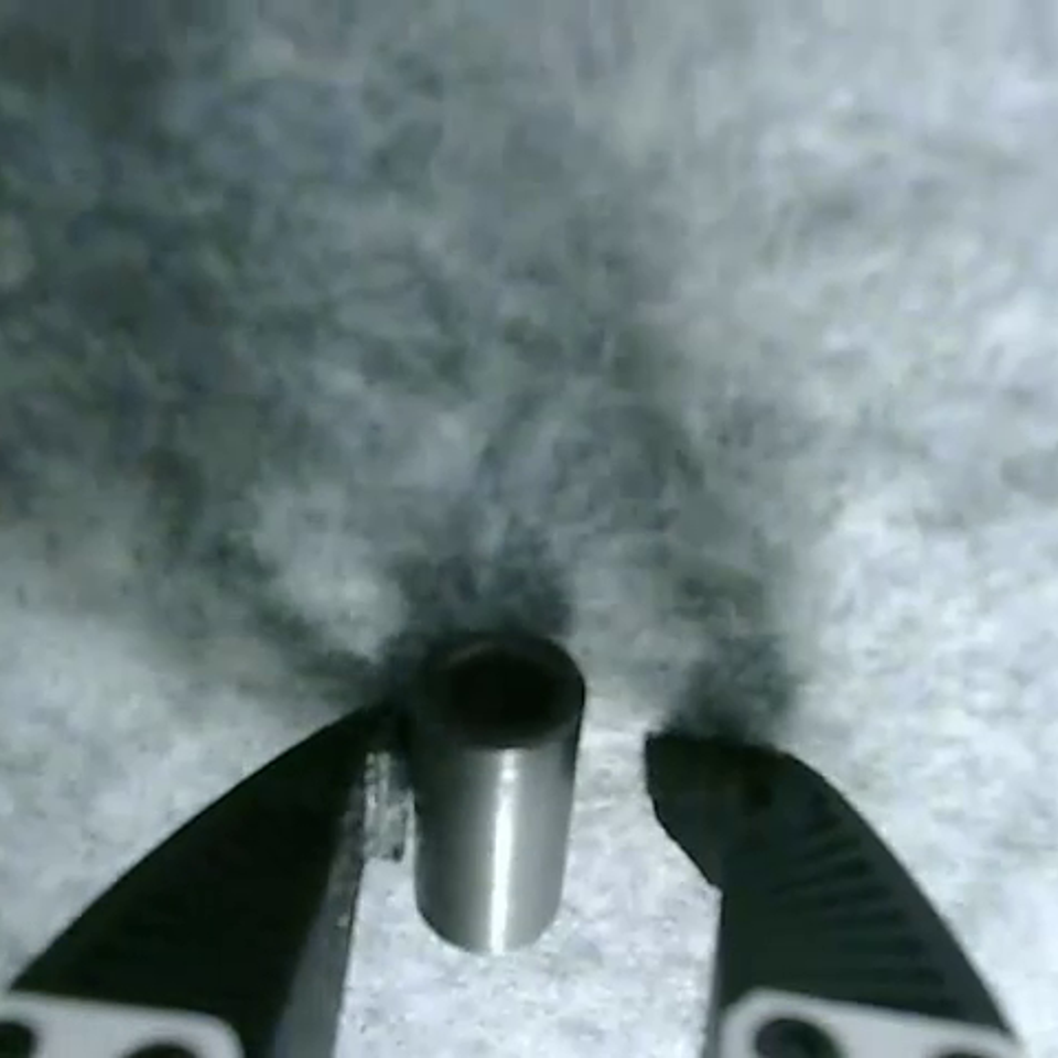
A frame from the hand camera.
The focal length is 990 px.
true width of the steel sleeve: 0.017 m
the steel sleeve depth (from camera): 0.096 m
